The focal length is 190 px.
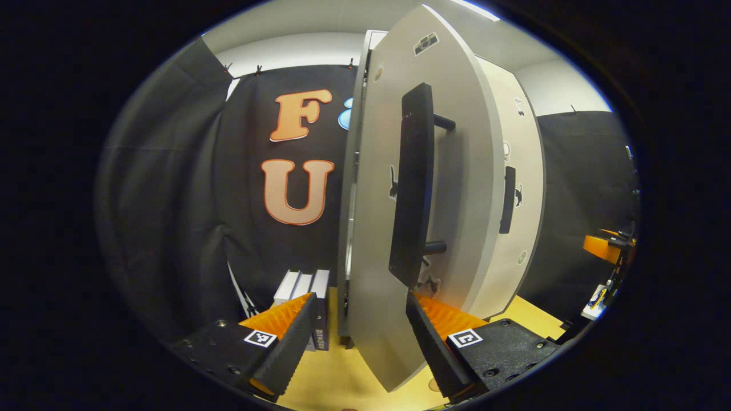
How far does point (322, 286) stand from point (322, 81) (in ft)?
3.39

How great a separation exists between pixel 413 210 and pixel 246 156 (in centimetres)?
87.0

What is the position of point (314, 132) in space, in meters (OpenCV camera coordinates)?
(-0.225, -0.384, 0.739)

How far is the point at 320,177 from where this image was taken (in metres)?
0.76

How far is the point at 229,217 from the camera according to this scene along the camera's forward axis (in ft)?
2.33

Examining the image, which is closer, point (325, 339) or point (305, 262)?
point (325, 339)

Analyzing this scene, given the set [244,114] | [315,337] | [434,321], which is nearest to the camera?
[434,321]

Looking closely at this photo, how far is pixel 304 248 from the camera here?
2.601ft

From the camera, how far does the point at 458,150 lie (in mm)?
120

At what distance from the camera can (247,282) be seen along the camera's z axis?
29.77 inches

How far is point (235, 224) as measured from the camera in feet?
2.37

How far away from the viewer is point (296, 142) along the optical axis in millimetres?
733

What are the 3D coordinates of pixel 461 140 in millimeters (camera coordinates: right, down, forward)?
(74, -58, 116)

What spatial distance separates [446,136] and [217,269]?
3.291 feet

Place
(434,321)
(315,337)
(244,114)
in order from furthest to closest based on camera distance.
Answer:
(244,114) > (315,337) > (434,321)

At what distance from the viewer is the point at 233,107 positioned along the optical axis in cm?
64.7

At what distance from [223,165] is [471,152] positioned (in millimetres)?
974

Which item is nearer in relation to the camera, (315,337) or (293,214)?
(315,337)

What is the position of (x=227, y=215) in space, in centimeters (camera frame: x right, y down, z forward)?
(-66.7, 4.3, 70.6)

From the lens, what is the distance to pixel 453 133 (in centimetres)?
12.4

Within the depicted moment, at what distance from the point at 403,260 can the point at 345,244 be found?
264 mm

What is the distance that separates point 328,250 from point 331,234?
9.0 cm
